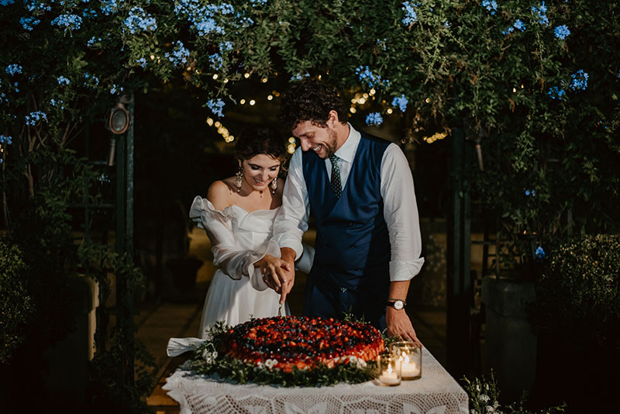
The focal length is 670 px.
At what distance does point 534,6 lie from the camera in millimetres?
4340

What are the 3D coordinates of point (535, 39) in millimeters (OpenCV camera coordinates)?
(1482, -1105, 4391)

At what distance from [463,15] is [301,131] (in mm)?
1599

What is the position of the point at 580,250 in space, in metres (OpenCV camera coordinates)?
(1.69, 0.27, 4.17)

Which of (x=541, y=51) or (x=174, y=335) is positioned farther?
(x=174, y=335)

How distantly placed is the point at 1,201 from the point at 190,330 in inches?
137

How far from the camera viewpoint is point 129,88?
4539 millimetres

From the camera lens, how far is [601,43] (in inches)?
175

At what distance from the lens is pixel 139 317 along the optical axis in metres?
8.34

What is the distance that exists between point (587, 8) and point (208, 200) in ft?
9.10

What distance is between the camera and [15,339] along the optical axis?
3.98 metres

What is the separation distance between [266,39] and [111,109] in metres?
1.17

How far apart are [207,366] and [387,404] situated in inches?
27.2

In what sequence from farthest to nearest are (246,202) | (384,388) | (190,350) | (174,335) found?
(174,335) > (246,202) > (190,350) > (384,388)

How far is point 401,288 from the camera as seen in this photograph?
3.30 meters

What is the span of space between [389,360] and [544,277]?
230cm

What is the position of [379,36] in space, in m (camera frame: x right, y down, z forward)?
(0.46, -1.13, 4.41)

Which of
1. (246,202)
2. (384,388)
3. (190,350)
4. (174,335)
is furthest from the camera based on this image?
(174,335)

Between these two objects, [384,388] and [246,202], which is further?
[246,202]

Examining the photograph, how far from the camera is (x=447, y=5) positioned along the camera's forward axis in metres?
4.26

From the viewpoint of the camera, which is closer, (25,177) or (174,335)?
(25,177)

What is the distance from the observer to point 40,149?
4.59m

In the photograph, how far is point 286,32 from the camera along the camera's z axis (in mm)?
4371
